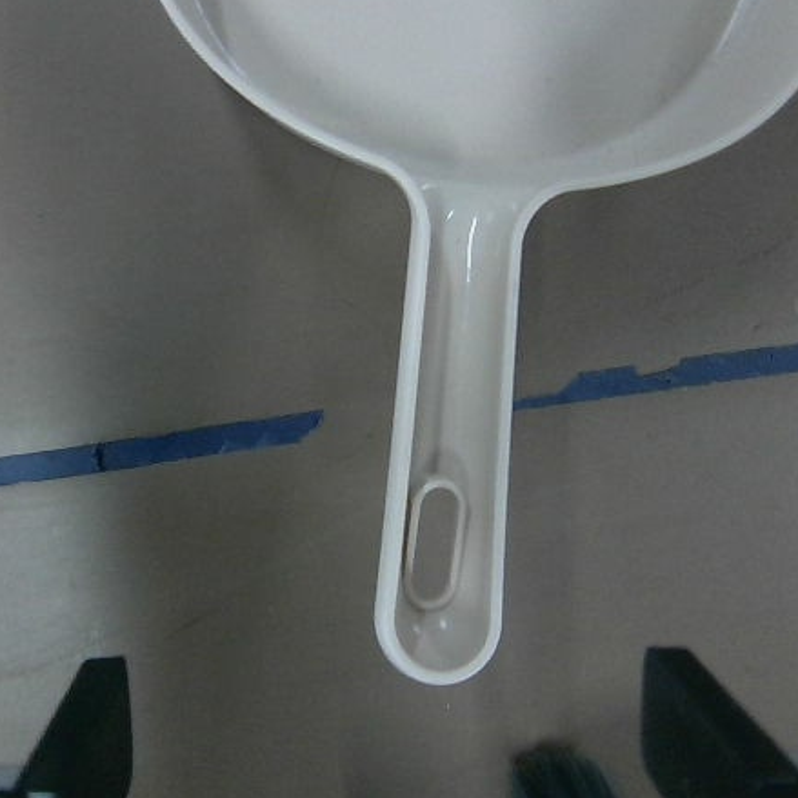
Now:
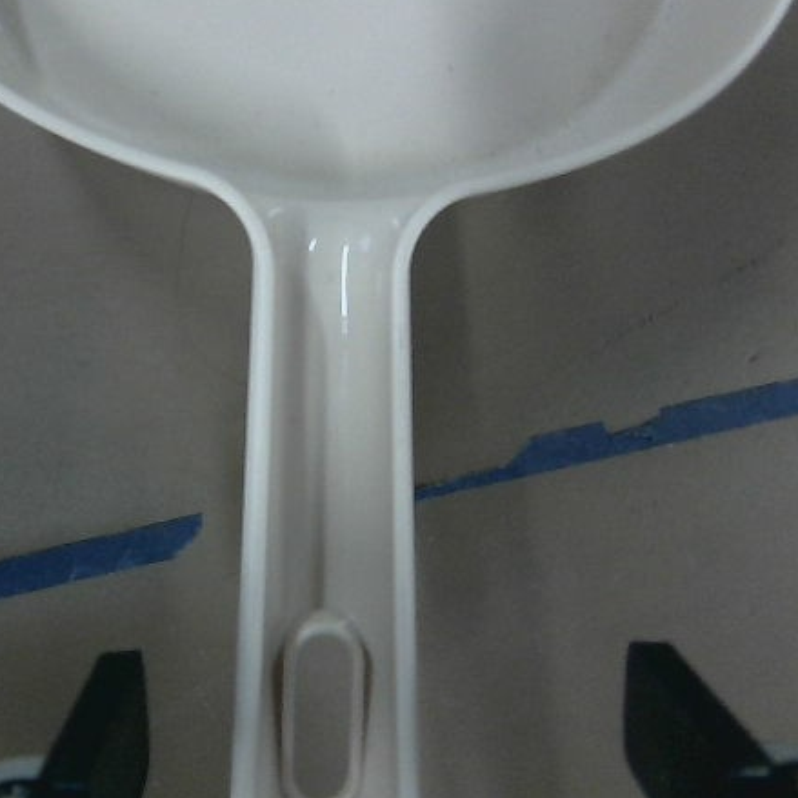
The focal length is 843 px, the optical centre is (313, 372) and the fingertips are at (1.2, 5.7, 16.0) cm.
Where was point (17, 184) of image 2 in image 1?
[204, 143]
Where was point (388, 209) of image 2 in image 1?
[507, 195]
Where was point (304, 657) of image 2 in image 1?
[426, 503]
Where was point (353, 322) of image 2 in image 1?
[475, 275]
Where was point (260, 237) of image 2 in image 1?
[422, 209]
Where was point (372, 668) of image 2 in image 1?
[472, 517]
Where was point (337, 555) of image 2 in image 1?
[450, 438]
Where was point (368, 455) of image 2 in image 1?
[481, 370]
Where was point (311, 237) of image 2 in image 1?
[449, 209]
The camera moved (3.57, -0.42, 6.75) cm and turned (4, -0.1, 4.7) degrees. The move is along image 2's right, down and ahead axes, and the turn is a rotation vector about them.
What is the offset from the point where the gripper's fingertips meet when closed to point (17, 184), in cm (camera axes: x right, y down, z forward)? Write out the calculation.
In image 1: (204, 143)
Lens distortion: small
Corrected for the turn = (204, 143) rotated by (-4, 0.1, -4.7) degrees = (192, 215)
Disparity in x = 192 - 17 = 175 px
Pixels from centre = 192 - 313 = -121 px
Depth = (focal length * move right - pixels from centre * move ahead) / disparity = (843 * 3.57 - (-121) * 6.75) / 175 = (3009.51 - (-816.75)) / 175 = 3826.26 / 175 = 21.9 cm
Right of the camera = (x - centre x) * depth / focal length = (17 - 313) * 21.9 / 843 = -7.7 cm
Down from the camera = (y - centre y) * depth / focal length = (184 - 372) * 21.9 / 843 = -4.9 cm
From the fingertips = (right, down, depth) - fingertips = (-7.7, -4.9, 21.9) - (1.2, 5.7, 16.0) = (-8.9, -10.6, 5.9) cm
Between the fingers? no
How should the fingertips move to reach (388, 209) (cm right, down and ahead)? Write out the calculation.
In image 1: (507, 195)
Lens distortion: small
Corrected for the turn = (507, 195) rotated by (-4, 0.1, -4.7) degrees = (493, 240)
Disparity in x = 493 - 388 = 105 px
Pixels from centre = 493 - 313 = 180 px
Depth = (focal length * move right - pixels from centre * move ahead) / disparity = (843 * 3.57 - 180 * 6.75) / 105 = (3009.51 - 1215) / 105 = 1794.51 / 105 = 17.1 cm
Right of the camera = (x - centre x) * depth / focal length = (388 - 313) * 17.1 / 843 = 1.5 cm
Down from the camera = (y - centre y) * depth / focal length = (209 - 372) * 17.1 / 843 = -3.3 cm
From the fingertips = (right, down, depth) - fingertips = (1.5, -3.3, 17.1) - (1.2, 5.7, 16.0) = (0.3, -9.0, 1.1) cm
Between the fingers? no
